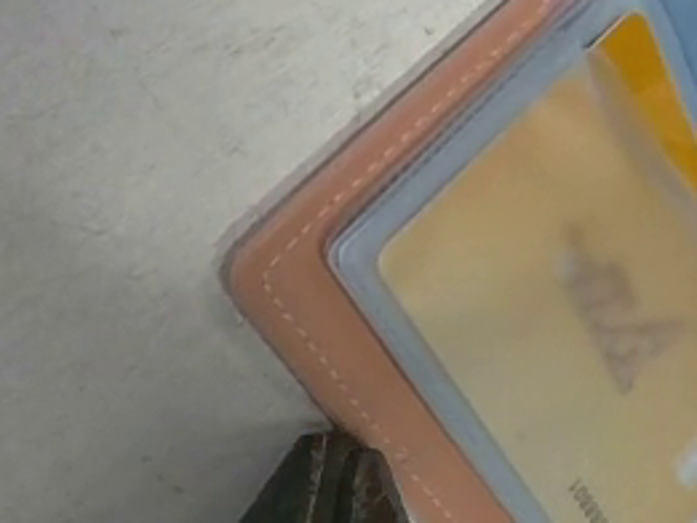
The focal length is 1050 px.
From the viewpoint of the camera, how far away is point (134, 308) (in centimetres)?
13.1

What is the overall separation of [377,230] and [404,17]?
0.093 ft

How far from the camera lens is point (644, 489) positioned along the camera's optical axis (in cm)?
17.4

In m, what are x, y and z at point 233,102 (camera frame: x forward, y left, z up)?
(0.131, 0.014, 0.019)

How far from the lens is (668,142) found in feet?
0.52

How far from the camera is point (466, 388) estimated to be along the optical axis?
15.1 centimetres

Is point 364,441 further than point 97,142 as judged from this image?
Yes

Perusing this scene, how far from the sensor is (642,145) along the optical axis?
15.5 cm

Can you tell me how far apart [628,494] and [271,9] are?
0.324 ft

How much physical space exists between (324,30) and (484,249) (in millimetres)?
37

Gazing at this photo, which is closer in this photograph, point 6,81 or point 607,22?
point 6,81

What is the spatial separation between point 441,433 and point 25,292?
62 millimetres

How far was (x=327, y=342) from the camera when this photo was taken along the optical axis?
0.14m

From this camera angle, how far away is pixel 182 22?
12.5 centimetres

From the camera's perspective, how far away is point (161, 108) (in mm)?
127

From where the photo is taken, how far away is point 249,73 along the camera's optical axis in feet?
0.43

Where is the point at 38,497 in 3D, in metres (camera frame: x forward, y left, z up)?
(0.130, 0.039, -0.030)

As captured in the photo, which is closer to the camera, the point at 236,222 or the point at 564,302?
the point at 236,222

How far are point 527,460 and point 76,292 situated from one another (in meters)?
0.07

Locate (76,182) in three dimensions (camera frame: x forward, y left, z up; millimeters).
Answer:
(124, 31, 9)
